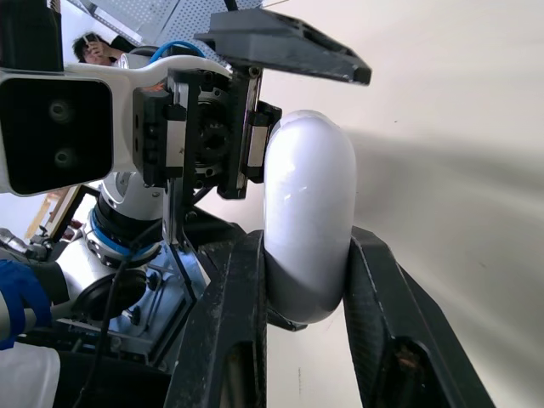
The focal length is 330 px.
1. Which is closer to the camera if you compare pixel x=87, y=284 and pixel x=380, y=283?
pixel x=380, y=283
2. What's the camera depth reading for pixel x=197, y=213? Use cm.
14.0
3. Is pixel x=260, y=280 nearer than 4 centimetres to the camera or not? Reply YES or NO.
NO
